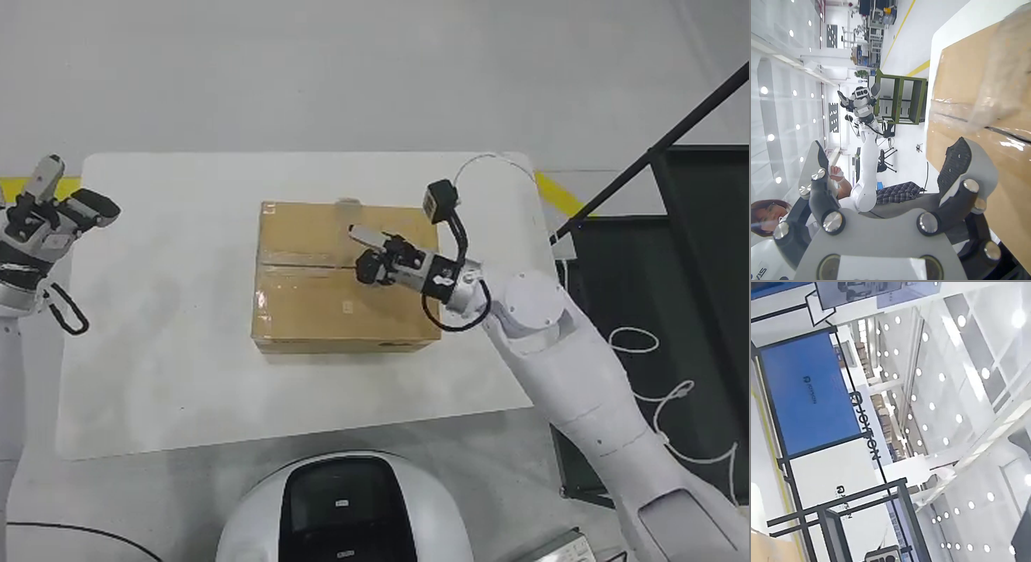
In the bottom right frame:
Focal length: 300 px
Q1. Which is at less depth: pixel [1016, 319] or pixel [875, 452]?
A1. pixel [875, 452]

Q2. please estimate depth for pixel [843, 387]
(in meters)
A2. 3.77

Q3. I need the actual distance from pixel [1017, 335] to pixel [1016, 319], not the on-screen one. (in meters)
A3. 0.25

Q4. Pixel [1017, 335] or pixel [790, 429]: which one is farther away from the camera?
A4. pixel [1017, 335]

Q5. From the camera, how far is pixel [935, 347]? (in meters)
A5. 5.80

